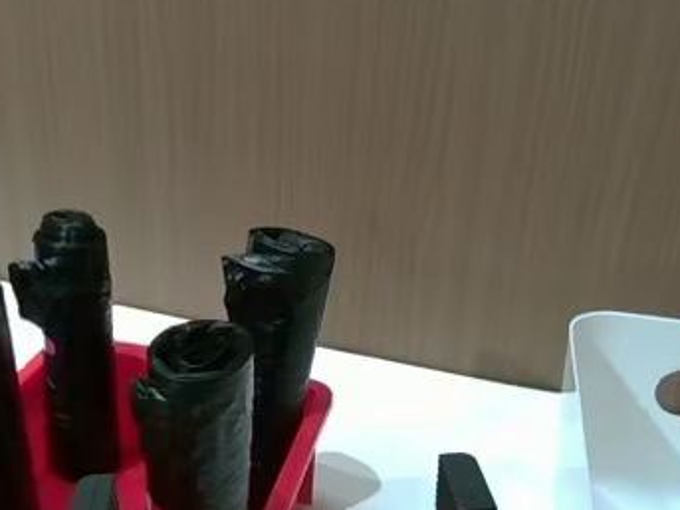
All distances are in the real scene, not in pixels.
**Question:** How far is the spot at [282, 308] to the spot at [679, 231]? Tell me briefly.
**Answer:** Around 0.284 m, point to point.

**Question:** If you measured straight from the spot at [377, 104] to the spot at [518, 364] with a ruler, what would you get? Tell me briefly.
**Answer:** Best guess: 0.218 m.

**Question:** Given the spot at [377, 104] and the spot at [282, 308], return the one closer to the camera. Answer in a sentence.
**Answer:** The spot at [282, 308] is closest.

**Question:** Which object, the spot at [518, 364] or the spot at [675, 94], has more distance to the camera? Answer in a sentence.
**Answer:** My answer is the spot at [518, 364].

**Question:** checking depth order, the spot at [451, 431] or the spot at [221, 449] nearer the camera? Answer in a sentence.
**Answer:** The nearer one is the spot at [221, 449].

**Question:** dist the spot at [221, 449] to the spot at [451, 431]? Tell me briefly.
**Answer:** Estimated: 0.274 m.

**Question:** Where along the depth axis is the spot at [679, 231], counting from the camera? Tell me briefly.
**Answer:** 0.524 m.

